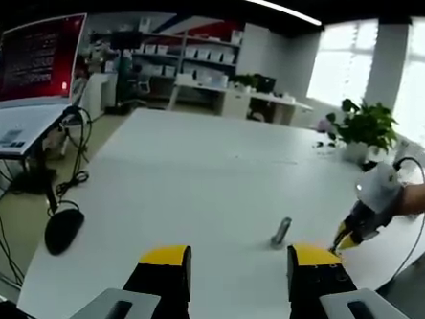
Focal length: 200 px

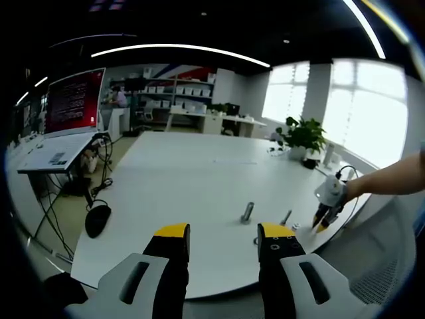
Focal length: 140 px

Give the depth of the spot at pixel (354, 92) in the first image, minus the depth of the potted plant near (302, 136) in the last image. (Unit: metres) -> 1.75 metres.
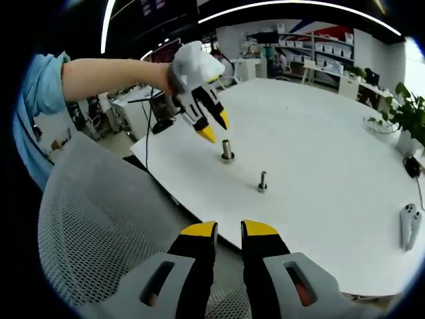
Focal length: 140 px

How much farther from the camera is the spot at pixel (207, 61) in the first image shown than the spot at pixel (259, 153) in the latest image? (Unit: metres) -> 4.67 metres.
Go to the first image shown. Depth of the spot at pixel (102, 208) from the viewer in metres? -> 0.39 metres.
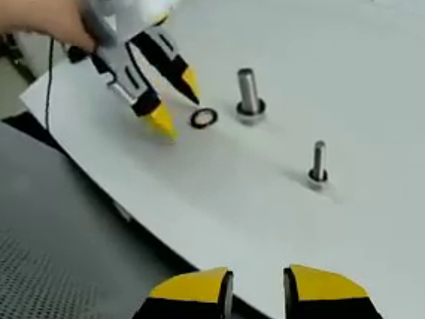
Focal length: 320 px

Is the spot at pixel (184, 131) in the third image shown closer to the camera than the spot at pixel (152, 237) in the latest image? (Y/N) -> N.
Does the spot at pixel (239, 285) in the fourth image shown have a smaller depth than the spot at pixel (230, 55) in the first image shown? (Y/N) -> Y.
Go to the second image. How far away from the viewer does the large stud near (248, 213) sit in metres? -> 0.36 metres.
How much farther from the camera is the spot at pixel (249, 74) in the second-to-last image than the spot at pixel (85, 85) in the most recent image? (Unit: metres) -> 2.86 metres.
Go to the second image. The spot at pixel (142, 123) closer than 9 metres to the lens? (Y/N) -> Y.
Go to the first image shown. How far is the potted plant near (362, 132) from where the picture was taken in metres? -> 0.83 metres.
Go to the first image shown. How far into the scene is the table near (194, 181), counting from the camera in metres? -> 0.55 metres.
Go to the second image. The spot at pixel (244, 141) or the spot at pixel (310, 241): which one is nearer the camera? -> The spot at pixel (310, 241).
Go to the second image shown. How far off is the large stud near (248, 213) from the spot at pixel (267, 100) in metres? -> 4.53 metres.
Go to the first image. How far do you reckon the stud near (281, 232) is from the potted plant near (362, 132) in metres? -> 0.84 metres.
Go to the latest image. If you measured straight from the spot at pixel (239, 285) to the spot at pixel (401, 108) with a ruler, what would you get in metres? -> 0.28 metres.
